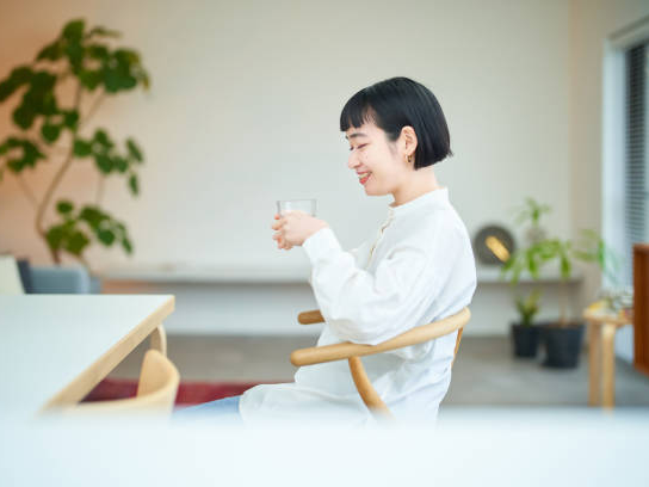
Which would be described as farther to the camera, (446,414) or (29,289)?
(29,289)

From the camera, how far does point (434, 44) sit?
280cm

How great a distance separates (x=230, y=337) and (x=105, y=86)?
1796 mm

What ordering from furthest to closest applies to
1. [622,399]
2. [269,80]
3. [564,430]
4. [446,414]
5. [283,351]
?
[269,80]
[283,351]
[622,399]
[446,414]
[564,430]

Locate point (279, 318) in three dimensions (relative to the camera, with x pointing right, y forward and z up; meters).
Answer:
(-0.31, 4.30, -0.51)

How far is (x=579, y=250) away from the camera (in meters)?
4.15

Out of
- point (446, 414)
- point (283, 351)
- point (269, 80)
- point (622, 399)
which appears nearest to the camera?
point (446, 414)

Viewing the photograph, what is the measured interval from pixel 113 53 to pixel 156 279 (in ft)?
4.94

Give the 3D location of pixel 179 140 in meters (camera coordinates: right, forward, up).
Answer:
(-1.03, 4.46, 0.74)

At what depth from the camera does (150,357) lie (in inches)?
31.6

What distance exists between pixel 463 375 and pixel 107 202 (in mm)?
2822

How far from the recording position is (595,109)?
3883 mm

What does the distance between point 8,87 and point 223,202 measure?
1.54 m

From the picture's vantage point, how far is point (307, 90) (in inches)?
162

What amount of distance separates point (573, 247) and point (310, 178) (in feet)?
7.38

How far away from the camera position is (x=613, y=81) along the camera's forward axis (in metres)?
3.81

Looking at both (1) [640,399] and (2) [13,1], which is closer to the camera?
(1) [640,399]

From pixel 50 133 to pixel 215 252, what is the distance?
1339mm

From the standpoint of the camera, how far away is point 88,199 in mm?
4572

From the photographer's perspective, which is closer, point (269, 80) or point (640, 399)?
point (640, 399)

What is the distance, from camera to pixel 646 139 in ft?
11.8

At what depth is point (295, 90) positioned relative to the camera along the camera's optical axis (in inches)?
167

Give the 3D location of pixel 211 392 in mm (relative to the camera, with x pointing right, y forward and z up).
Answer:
(-502, 2781, -661)
